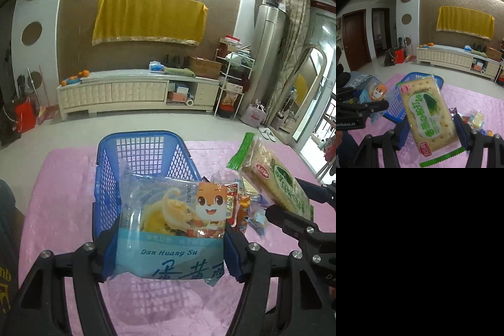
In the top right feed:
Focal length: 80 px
Not the length, the width: how wide is the green-edged cracker pack at 428,114? Measure in centimeters. No need to be exact. Answer: 5 cm
Work out how far the pastry pack at 373,92 is from the camera's viewpoint. Measure in centimeters. No need to be exact. Answer: 13 cm
The green-edged cracker pack at 428,114 or the basket at 396,101: which one is nearer the camera? Answer: the green-edged cracker pack
